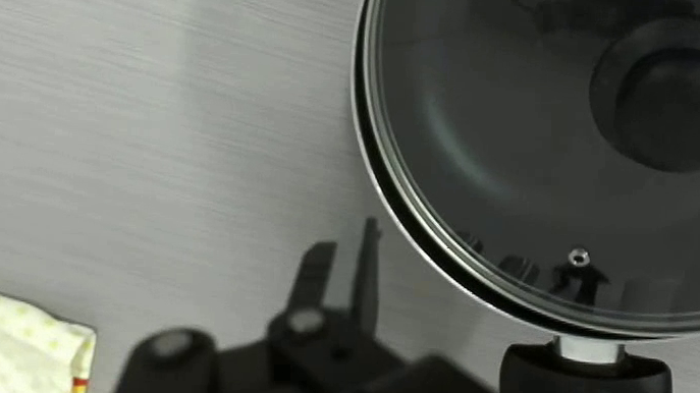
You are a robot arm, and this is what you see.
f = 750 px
Given 88cm, is the spot at (495,348) nearer the camera than that? Yes or no?

Yes.

Range to the spot at (353,377)? Tell me briefly.

Its depth is about 10.6cm.

what is distance between the spot at (387,343) and the spot at (495,348)
Tell me briefly.

Best guess: 6.9cm.

Estimate, in the real 3D scene, the distance from the spot at (109,277) to the spot at (313,21). Tell me briefly.

Around 21.6cm.

how about the spot at (122,178), is it farther than 100cm from the camera
Yes or no?

No.

What's the distance from my viewpoint to the spot at (109,277)? Tell me briefly.

I'd estimate 50.3cm.

Judge whether the spot at (387,343) lies more than 120cm away from the camera. Yes or no?

No.

